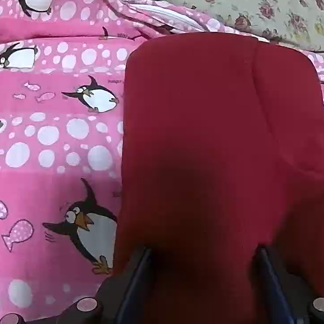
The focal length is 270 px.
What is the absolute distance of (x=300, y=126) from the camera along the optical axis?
0.513 ft

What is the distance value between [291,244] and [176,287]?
2.14 inches

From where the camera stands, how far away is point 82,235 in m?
0.15

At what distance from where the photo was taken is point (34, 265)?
12.7 centimetres

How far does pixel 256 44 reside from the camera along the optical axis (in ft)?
0.66

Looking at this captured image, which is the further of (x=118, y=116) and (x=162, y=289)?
(x=118, y=116)

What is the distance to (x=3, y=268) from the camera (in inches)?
4.76

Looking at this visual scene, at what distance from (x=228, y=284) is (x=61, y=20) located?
1.057ft

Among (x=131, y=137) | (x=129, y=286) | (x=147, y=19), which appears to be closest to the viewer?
(x=129, y=286)

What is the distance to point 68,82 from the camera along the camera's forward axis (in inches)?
10.04

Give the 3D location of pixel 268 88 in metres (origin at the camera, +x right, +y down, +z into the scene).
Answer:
(0.070, -0.051, 0.169)

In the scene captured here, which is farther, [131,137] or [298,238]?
[131,137]

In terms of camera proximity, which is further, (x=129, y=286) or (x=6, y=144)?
(x=6, y=144)

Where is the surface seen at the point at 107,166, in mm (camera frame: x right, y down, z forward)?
(-38, 3, 188)

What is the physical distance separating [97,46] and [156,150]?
226mm

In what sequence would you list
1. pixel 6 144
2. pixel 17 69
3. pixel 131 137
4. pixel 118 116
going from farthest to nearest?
pixel 17 69
pixel 118 116
pixel 6 144
pixel 131 137

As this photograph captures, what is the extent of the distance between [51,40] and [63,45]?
18mm

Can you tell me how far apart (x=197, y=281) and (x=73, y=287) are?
69 mm

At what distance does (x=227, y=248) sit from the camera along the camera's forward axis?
101 mm

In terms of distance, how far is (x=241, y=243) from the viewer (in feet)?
0.34

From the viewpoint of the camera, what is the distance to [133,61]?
7.53 inches

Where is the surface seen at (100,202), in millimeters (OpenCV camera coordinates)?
(-39, 24, 166)
